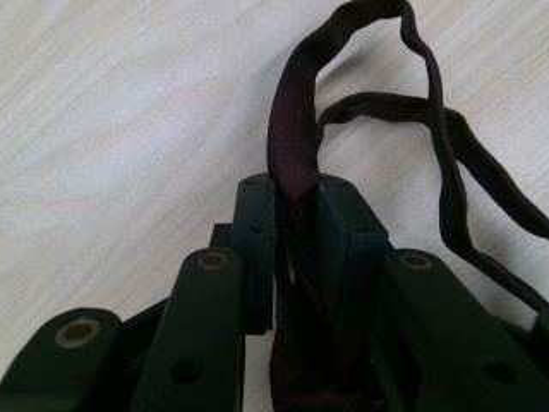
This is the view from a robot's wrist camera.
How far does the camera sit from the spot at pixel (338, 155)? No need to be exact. 12 cm
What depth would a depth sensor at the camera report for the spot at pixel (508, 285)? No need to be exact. 11 cm
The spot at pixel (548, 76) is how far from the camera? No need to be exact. 12 cm
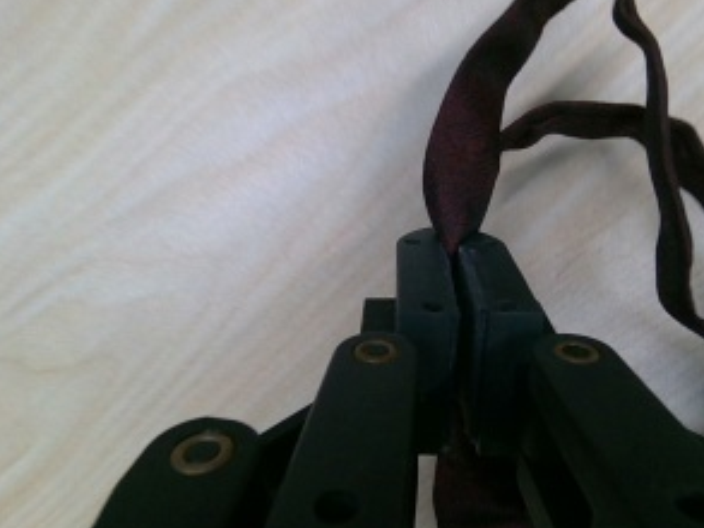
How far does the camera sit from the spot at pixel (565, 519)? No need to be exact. 7 cm
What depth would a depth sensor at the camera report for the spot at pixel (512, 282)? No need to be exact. 9 cm
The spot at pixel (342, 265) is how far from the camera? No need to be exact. 13 cm
